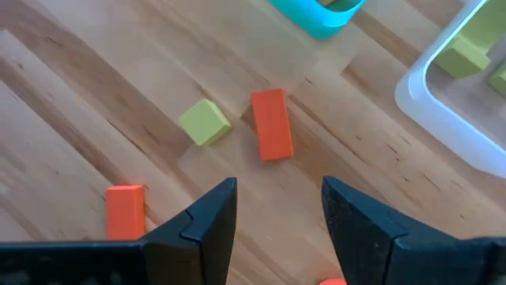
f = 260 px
Prompt: Which vertical direction in the frame gets the orange block @ (267, 100) over to the teal bin @ (322, 20)?
Response: Up.

Prompt: To get to the light green block @ (204, 123) in this view, which way must the teal bin @ (322, 20) slide, left or right?
Response: Left.

Prompt: For grasp planning: is the width of the orange block @ (267, 100) more than 1 centimeter?
Response: Yes.

Prompt: Looking through the camera, how would the light green block @ (204, 123) have to move, left/right, up/down and forward/back, to end up at the orange block @ (267, 100)? (in centimetres) No need to be exact.
Response: Right by 5 centimeters, up by 2 centimeters and forward by 1 centimeter.

